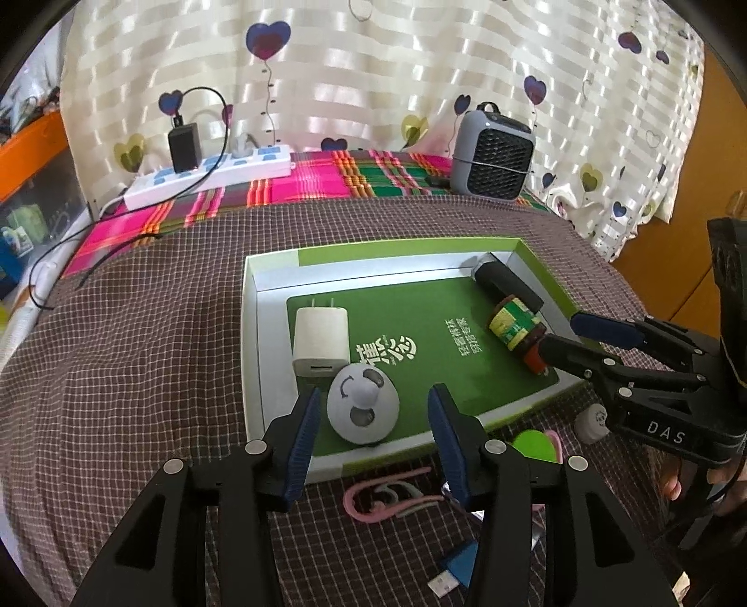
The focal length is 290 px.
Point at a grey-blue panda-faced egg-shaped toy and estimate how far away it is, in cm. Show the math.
Location: (362, 399)
Opposite edges: (329, 391), (398, 417)
Apparent span = √((398 - 329)² + (417 - 391)²) = 74 px
Physical span ≈ 3.8 cm
Distance from the camera = focal length × physical span / apparent span = 290 × 3.8 / 74 = 14.9 cm
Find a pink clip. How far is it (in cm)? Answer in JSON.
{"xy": [379, 513], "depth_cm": 11.1}
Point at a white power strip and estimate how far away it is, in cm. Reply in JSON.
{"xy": [265, 163], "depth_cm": 32.1}
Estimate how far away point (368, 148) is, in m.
0.441
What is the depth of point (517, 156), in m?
0.302
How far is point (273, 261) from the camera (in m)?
0.189
